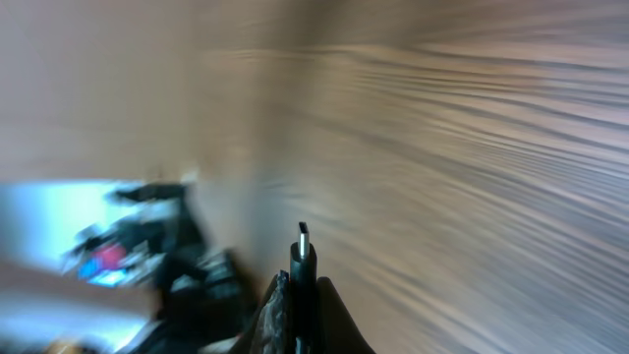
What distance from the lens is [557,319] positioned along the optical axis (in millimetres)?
162

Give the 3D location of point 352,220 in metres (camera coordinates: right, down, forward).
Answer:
(0.039, 0.044, 0.309)

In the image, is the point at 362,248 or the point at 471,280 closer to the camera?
the point at 471,280

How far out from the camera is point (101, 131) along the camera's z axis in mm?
834

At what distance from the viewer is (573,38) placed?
6.15 inches

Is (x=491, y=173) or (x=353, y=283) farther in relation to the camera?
(x=353, y=283)

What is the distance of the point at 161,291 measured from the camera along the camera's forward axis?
40.1 centimetres

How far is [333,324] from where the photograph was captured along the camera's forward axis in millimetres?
64

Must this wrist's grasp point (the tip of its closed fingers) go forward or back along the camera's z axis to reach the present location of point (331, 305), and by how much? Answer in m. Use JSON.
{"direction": "back", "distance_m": 0.023}

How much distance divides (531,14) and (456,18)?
4.9 centimetres

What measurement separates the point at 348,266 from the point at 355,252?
20 mm

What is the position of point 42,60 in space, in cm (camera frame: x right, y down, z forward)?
(-63.8, -27.2, 74.9)

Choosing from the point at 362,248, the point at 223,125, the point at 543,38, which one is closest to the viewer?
the point at 543,38

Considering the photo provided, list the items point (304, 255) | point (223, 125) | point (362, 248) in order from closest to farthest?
point (304, 255) → point (362, 248) → point (223, 125)

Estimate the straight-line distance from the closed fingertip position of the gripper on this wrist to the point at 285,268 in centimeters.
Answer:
35.8

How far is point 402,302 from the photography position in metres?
0.25

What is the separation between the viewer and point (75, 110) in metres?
0.80

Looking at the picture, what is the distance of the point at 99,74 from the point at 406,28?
0.83 meters

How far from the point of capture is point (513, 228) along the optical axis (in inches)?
7.12

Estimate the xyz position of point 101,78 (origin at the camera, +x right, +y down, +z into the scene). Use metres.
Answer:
(-0.532, -0.246, 0.799)

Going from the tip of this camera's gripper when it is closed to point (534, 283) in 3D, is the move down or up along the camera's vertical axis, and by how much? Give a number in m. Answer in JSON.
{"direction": "down", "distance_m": 0.024}

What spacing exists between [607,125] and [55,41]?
3.272 ft

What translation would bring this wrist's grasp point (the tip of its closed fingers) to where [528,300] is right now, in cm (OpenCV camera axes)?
(11.9, 3.4, 7.9)

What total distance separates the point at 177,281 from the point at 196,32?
0.66 metres

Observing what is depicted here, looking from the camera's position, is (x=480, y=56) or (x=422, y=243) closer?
(x=480, y=56)

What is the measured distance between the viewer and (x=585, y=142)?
152mm

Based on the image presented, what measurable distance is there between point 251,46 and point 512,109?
0.47m
